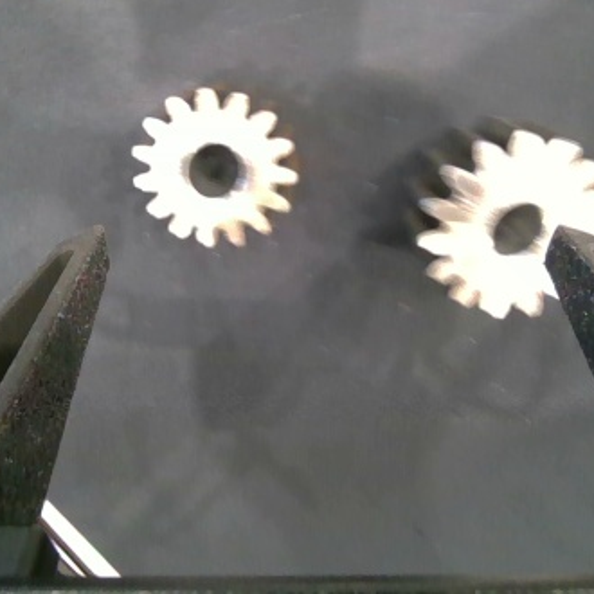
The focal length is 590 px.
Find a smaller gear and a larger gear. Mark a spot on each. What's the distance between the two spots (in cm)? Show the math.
Smaller gear: at (213, 159), depth ≈ 15.7 cm
Larger gear: at (531, 191), depth ≈ 14.7 cm
Difference across the image ≈ 8.2 cm
Depth difference = 15.7 − 14.7 = 1.0 cm
Distance = √(difference across the image² + depth difference²) = √(8.2² + 1.0²) = 8.3 cm
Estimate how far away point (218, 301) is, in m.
0.194
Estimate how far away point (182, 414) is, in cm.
21.3
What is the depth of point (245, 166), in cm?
15.3
